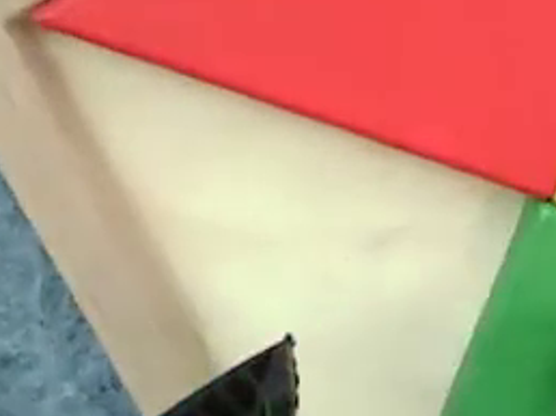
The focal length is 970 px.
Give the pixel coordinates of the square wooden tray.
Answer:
(82, 218)

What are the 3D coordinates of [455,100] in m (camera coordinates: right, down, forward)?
(0.022, -0.013, 0.117)

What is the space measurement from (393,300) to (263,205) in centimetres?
2.2

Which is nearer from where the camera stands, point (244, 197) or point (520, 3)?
point (520, 3)

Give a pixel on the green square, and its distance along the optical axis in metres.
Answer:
(513, 337), 0.124 metres

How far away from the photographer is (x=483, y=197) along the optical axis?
0.129 metres

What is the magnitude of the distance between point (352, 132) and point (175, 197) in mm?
28

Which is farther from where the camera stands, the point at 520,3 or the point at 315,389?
the point at 315,389

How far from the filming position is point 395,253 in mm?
133

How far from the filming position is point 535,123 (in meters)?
0.117

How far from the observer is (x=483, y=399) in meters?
0.127

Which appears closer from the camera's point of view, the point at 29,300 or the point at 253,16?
the point at 253,16

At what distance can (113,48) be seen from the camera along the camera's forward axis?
0.407 ft

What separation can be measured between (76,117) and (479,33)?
0.178 ft

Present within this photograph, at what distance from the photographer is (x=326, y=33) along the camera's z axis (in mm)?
118

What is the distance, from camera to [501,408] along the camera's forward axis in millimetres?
127

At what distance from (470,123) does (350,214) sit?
0.91 inches

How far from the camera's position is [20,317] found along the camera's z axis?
0.476 ft

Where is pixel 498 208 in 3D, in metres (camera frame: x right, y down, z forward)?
(0.030, 0.000, 0.129)
